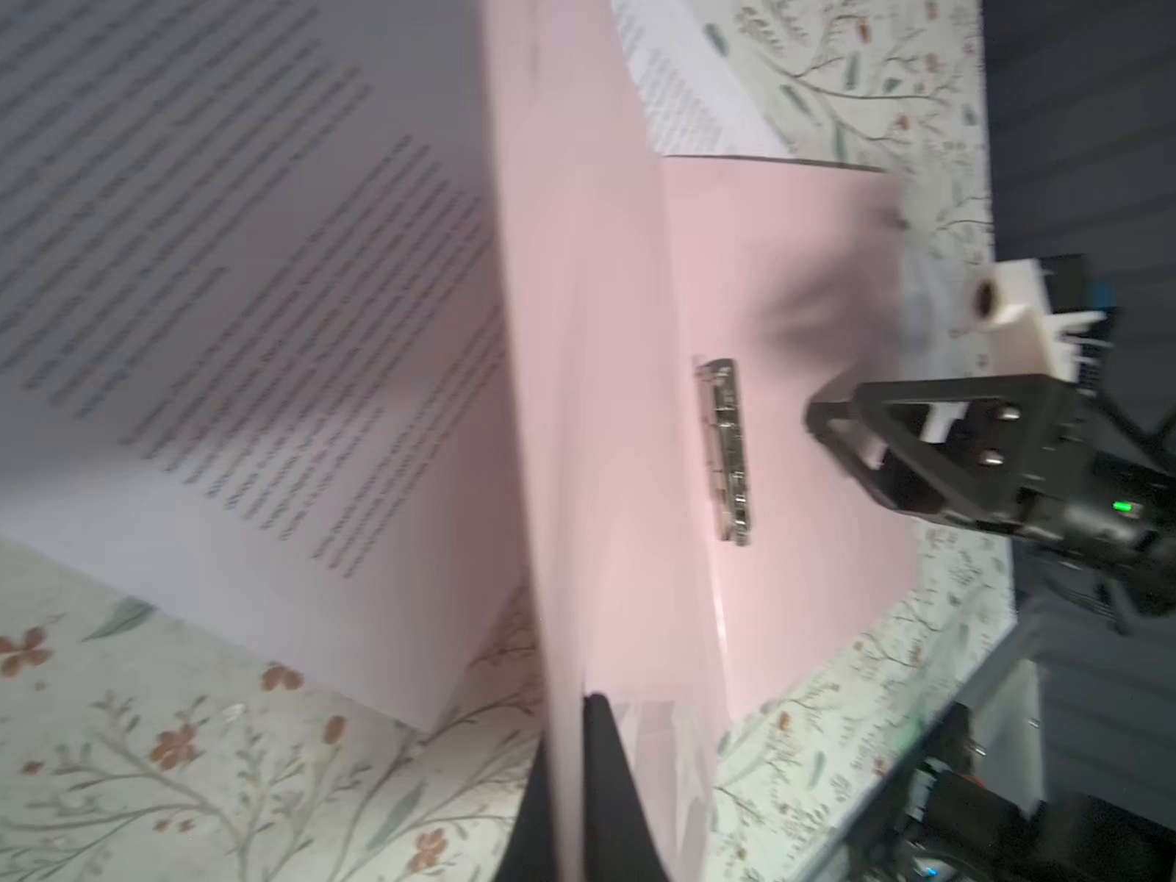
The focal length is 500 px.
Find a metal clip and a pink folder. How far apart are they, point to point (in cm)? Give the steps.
Metal clip: pixel (719, 372), depth ≈ 27.9 cm
Pink folder: pixel (671, 264), depth ≈ 26.3 cm
Offset in the image plane ≈ 6.0 cm
Depth offset = 27.9 - 26.3 = 1.6 cm
Distance = sqrt(offset in the image plane^2 + depth offset^2) = sqrt(6.0^2 + 1.6^2) = 6.2 cm
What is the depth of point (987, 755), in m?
0.51
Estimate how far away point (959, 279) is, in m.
0.45
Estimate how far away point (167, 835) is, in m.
0.16
